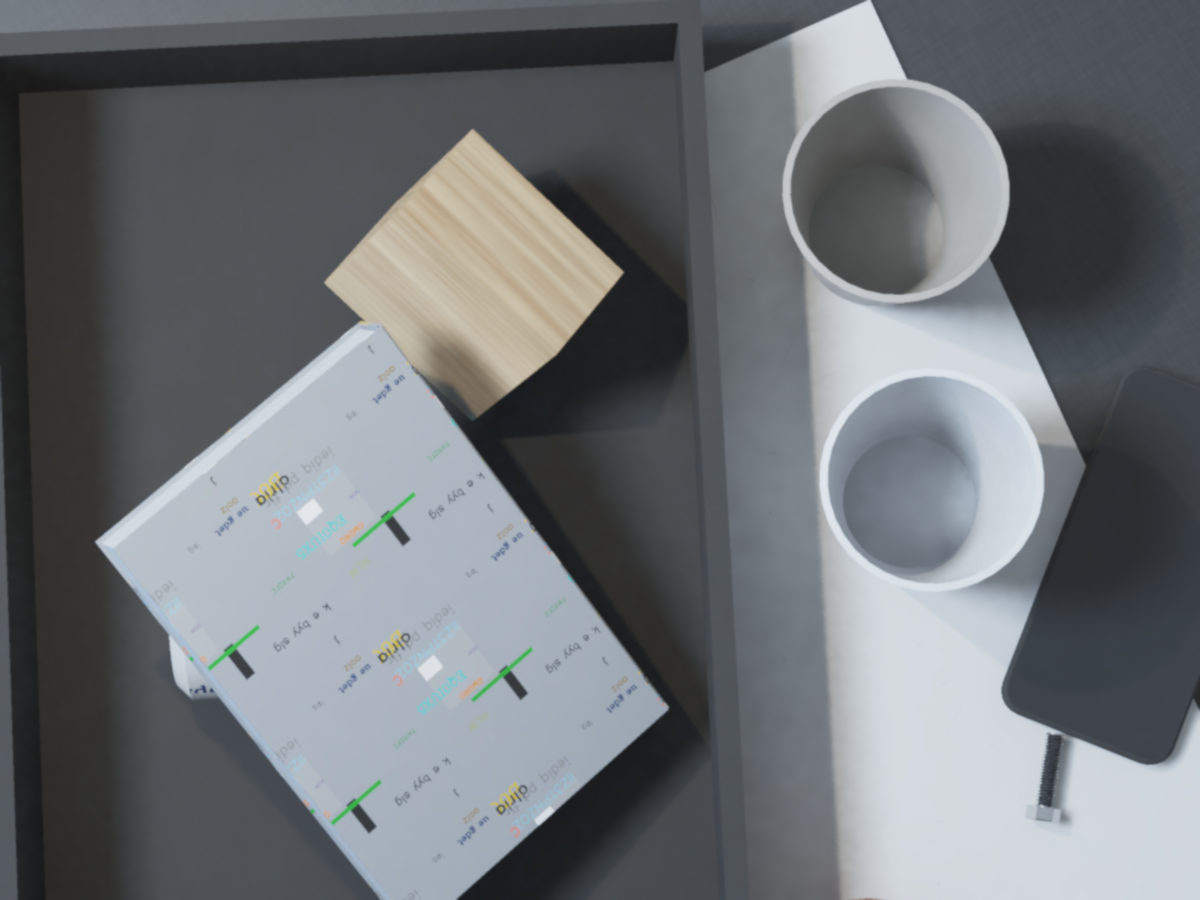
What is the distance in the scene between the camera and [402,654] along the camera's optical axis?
137.6cm

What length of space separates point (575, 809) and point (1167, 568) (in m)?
0.269

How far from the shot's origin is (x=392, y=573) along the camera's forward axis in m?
1.371

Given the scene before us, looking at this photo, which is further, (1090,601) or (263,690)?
(1090,601)

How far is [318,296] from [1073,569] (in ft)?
1.116

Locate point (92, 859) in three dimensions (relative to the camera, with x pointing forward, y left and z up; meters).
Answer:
(1.453, 0.212, -0.171)

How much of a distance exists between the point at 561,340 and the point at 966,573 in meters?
0.187

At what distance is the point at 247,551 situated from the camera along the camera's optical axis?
4.423 feet

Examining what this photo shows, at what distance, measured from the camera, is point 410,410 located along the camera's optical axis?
1.369 metres

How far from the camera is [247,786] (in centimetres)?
145.6

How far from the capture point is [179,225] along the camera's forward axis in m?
1.482

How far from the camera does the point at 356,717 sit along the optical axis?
1370mm

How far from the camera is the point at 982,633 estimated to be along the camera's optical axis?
146.8cm

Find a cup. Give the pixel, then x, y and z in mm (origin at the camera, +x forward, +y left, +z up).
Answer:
(931, 479), at (1471, -140, -12)

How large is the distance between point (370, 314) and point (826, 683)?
0.247 m

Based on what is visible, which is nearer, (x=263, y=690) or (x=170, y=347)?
(x=263, y=690)

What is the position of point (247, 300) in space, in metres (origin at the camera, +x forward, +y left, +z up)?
(1.479, 0.150, 0.064)

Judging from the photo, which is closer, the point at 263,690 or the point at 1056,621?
the point at 263,690
